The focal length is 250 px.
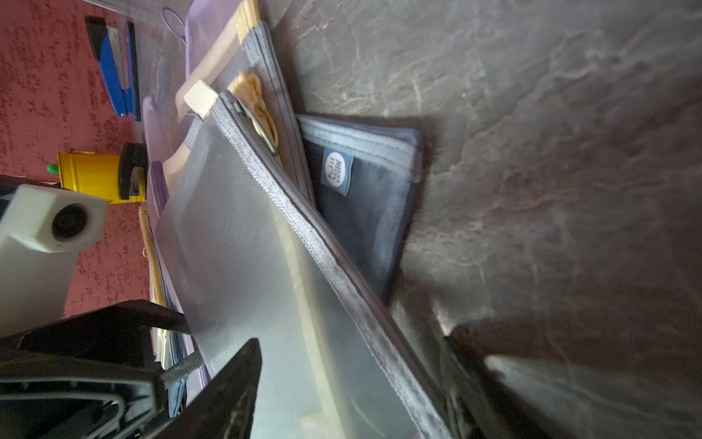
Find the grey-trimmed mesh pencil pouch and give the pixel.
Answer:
(265, 246)

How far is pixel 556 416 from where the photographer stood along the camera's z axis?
7.3cm

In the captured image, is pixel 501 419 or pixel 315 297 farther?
pixel 315 297

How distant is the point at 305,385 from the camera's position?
0.12 m

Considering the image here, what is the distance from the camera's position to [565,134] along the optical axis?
6.6 centimetres

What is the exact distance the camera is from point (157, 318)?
0.17 m

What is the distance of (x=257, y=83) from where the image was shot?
0.416 feet

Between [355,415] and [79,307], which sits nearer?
[355,415]

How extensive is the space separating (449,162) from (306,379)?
11.3 cm

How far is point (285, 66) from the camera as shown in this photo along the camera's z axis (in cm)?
14.7

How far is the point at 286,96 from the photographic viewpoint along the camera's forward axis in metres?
0.12

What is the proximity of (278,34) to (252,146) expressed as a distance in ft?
0.26

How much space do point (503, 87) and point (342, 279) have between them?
8.0cm

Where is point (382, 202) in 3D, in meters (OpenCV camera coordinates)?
(0.015, -0.005, 0.102)

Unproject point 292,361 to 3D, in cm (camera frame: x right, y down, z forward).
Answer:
(-2.7, 7.0, 12.5)

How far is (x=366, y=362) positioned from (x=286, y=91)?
125mm

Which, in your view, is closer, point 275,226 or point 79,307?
point 275,226

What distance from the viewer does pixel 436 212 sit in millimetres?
93
